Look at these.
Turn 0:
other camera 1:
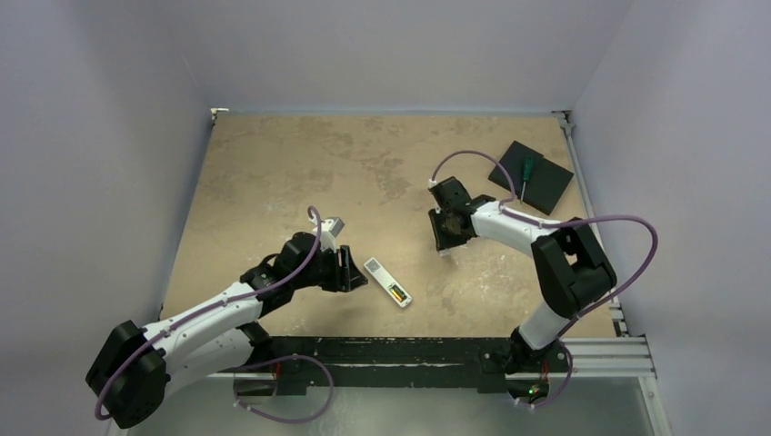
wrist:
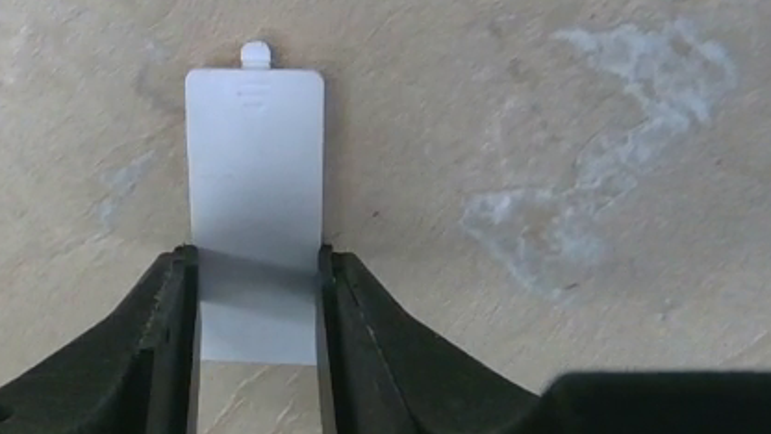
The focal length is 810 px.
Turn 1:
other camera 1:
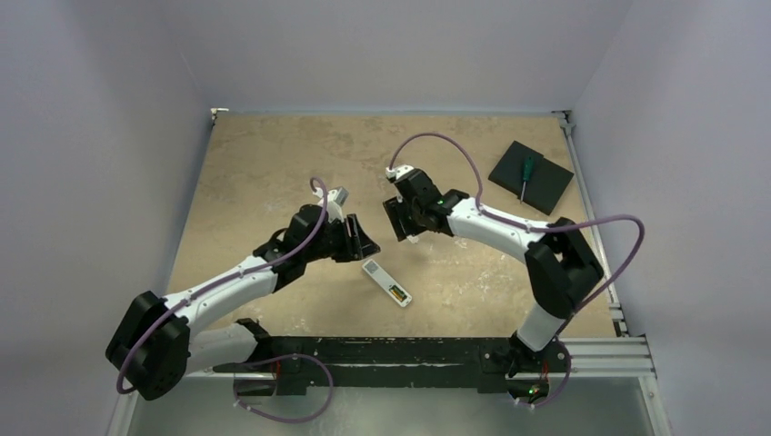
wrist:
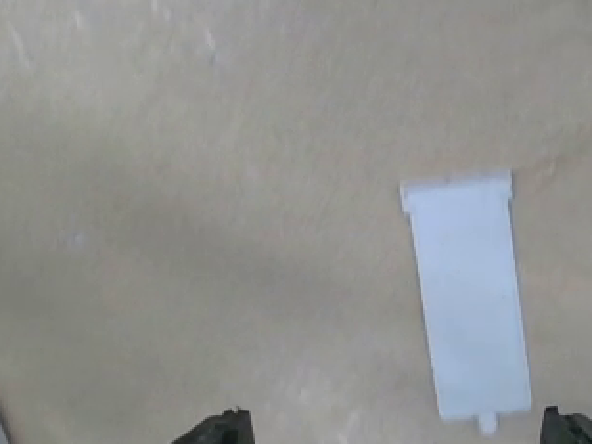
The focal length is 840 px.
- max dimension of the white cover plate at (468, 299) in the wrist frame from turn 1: 7 cm.
